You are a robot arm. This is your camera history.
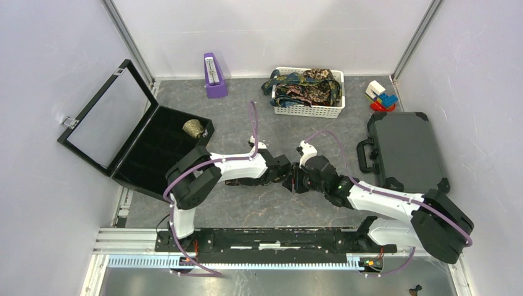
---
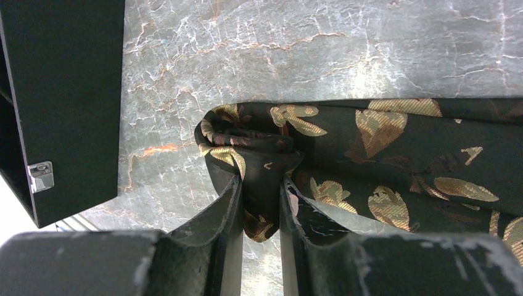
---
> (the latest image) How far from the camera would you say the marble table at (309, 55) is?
approximately 0.136 m
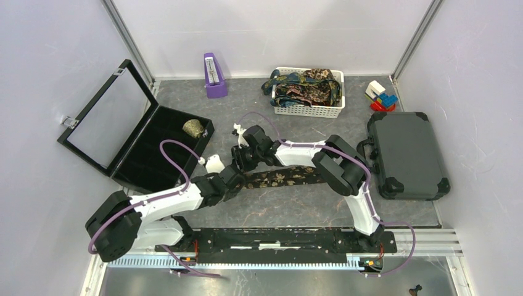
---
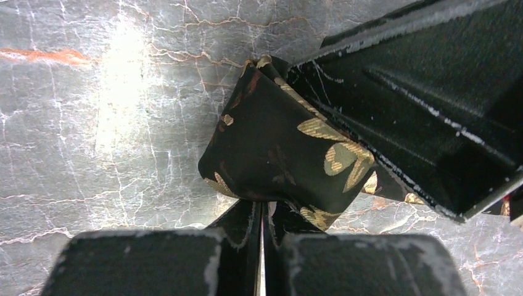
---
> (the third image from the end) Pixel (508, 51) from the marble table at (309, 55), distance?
approximately 0.078 m
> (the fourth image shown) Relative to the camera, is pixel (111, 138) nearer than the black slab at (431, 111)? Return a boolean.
false
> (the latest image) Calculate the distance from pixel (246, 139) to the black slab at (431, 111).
approximately 0.061 m
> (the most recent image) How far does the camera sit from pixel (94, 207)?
approximately 0.132 m
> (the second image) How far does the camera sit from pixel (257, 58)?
approximately 0.153 m
